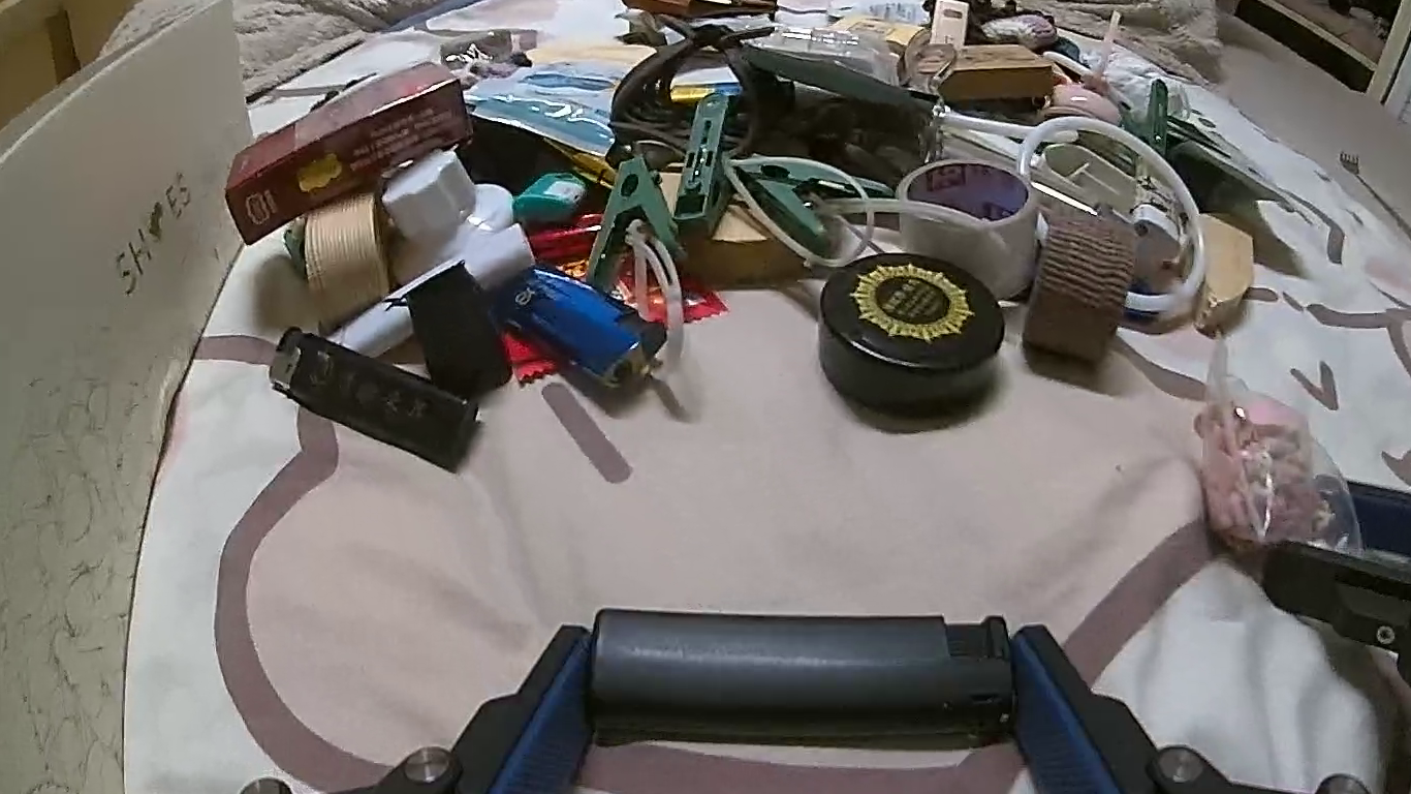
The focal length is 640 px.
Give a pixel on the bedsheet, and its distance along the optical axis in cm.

<699, 507>, 14 centimeters

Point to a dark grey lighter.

<794, 678>

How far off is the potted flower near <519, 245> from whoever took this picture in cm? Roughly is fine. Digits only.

can't see any potted flower

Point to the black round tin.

<913, 332>

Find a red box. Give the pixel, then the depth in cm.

<355, 154>, 15 centimeters

